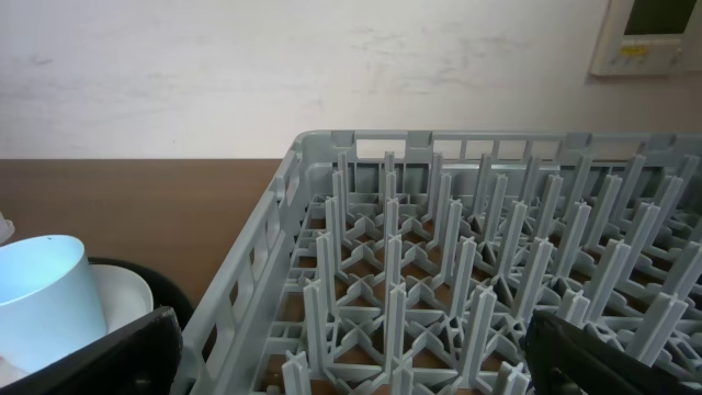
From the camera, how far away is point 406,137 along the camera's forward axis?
44.4 cm

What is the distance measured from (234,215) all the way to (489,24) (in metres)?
0.455

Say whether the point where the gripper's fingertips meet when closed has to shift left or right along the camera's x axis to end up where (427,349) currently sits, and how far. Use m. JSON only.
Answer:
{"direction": "right", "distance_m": 0.060}

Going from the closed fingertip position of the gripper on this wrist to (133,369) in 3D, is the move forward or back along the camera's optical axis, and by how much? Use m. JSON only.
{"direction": "back", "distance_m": 0.020}

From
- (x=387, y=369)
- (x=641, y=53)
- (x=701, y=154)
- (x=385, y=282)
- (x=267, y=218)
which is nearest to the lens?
(x=387, y=369)

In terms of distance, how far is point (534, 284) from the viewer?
10.67 inches

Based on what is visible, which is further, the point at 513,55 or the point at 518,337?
the point at 513,55

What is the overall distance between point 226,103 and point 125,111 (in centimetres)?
18.3

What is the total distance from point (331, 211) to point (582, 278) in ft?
0.828

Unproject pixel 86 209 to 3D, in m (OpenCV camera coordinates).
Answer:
(-0.371, 0.018, 0.500)

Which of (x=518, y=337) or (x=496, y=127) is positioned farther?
(x=496, y=127)

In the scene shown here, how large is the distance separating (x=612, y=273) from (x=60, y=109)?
0.813m

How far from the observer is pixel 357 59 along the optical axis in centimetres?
55.1

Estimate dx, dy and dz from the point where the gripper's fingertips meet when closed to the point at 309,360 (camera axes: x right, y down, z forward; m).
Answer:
(-0.026, 0.079, 0.152)

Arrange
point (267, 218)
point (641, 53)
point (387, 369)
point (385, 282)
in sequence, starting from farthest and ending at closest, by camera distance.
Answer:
point (641, 53) > point (385, 282) > point (267, 218) > point (387, 369)

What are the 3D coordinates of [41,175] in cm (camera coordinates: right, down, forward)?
(-52.7, -3.7, 60.6)

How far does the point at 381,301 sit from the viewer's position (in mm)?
319

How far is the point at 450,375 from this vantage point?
0.245 m

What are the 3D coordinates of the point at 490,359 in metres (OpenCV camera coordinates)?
(0.105, 0.120, 0.260)

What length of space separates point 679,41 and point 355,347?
0.626 m

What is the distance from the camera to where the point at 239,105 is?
597 millimetres

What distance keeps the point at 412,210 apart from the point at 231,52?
37.5 cm

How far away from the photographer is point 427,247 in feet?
1.240

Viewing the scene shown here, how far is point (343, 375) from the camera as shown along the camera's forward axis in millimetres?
250

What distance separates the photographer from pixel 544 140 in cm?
43.4

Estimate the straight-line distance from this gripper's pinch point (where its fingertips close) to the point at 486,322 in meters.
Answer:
0.162

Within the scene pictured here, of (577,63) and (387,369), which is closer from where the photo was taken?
(387,369)
